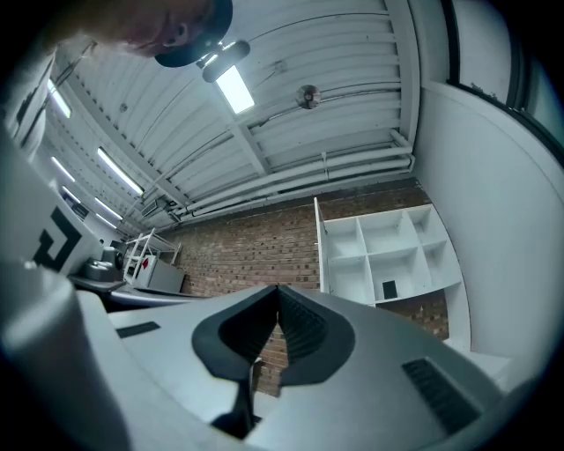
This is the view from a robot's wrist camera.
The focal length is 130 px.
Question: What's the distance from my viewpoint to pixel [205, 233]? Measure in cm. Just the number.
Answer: 216.7

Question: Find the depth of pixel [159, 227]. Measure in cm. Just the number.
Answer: 305.9

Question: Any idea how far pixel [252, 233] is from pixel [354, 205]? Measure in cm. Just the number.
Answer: 130.6

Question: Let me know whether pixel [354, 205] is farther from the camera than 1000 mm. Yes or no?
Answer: Yes.

